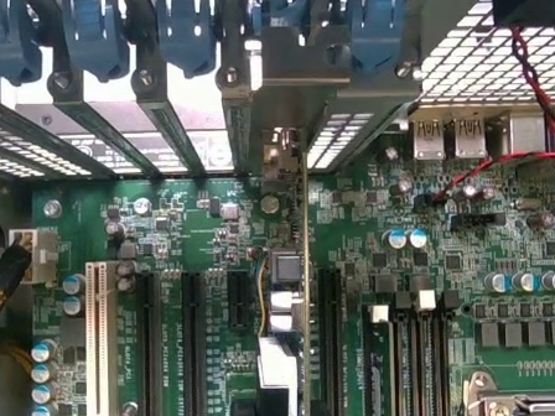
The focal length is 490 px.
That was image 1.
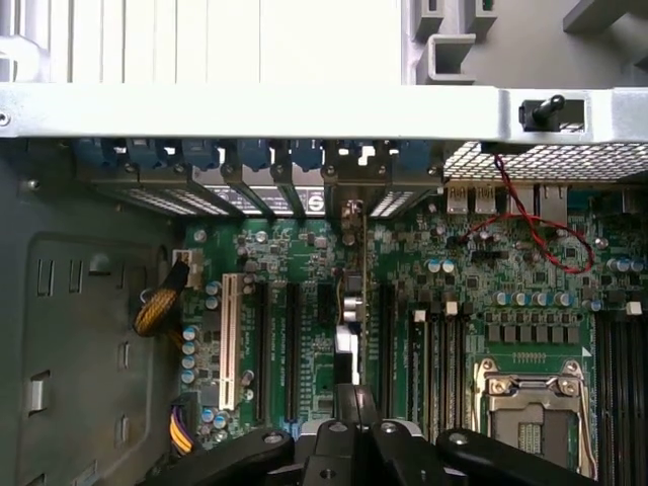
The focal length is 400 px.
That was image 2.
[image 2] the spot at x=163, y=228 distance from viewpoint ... 25.3cm
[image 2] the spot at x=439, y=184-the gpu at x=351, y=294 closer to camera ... The spot at x=439, y=184
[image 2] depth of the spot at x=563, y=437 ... 25.7cm
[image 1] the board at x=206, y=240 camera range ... 22.1cm
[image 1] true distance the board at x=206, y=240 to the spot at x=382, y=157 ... 8.8cm
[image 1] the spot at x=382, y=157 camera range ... 22.6cm
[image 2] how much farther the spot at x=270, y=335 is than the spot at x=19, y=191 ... 13.0cm
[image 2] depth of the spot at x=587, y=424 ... 25.7cm
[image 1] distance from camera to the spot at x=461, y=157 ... 21.6cm
